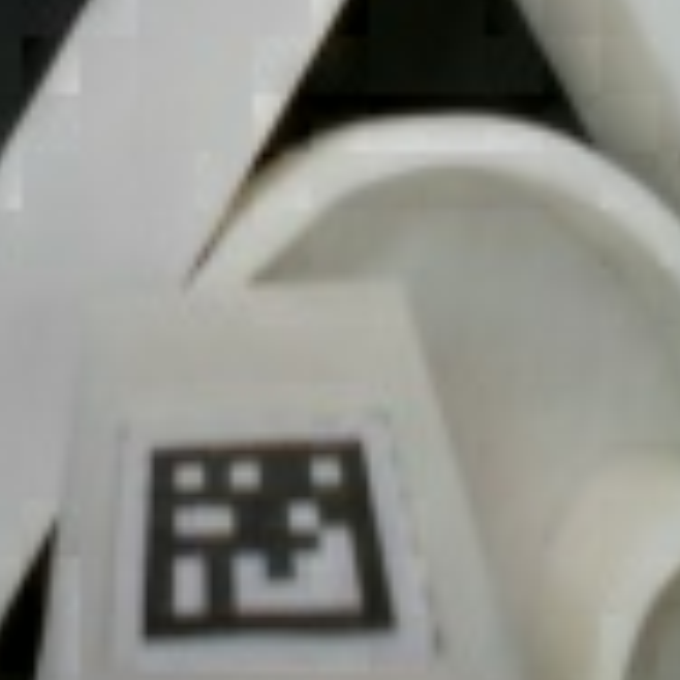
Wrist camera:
**Question:** Q: distance between point column 488, row 133 and point column 249, row 213?
a: 3.9 cm
b: 2.8 cm
**Answer:** b

**Question:** From the camera's point of view, which is nearer: point column 488, row 133 or point column 582, row 47?
a: point column 488, row 133
b: point column 582, row 47
**Answer:** a

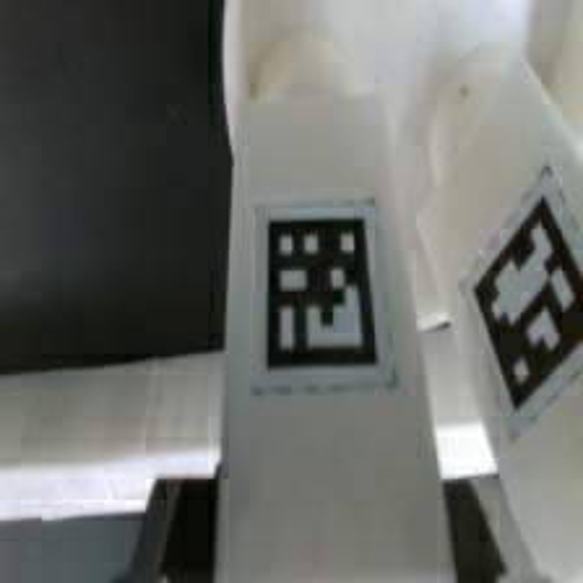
**Question:** Q: distance between point column 149, row 461 and point column 381, row 89?
a: 2.9 cm
b: 11.8 cm
c: 23.9 cm
d: 5.8 cm
**Answer:** b

**Question:** From the camera's point of view, which is nearer: point column 381, row 89 or point column 149, row 461?
a: point column 381, row 89
b: point column 149, row 461
**Answer:** a

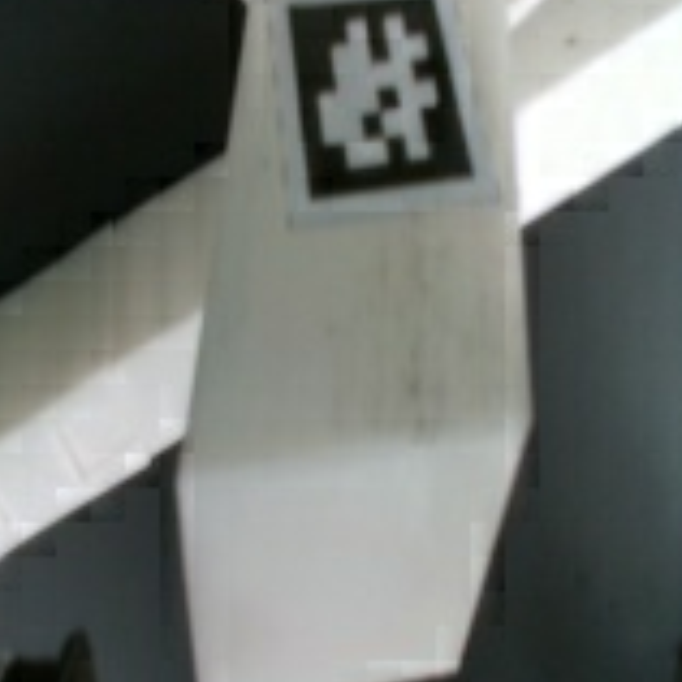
**Question:** Q: distance between point column 472, row 66 and point column 179, row 105?
a: 10.0 cm
b: 18.5 cm
**Answer:** a

**Question:** From the camera's point of view, which is nearer: point column 153, row 200 or point column 472, row 66?
a: point column 472, row 66
b: point column 153, row 200
**Answer:** a

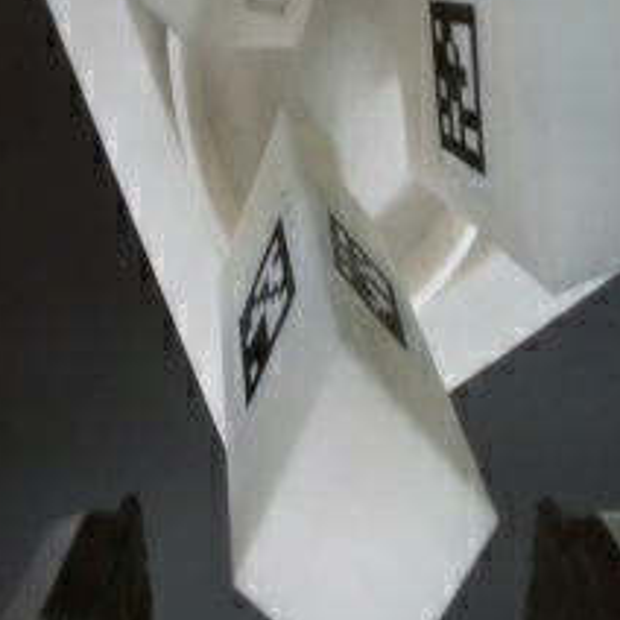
**Question:** Q: distance between point column 71, row 387 and point column 369, row 10?
a: 7.4 cm
b: 15.0 cm
**Answer:** b

**Question:** From the camera's point of view, which is nearer: point column 522, row 451 or point column 369, row 10?
a: point column 522, row 451
b: point column 369, row 10
**Answer:** b

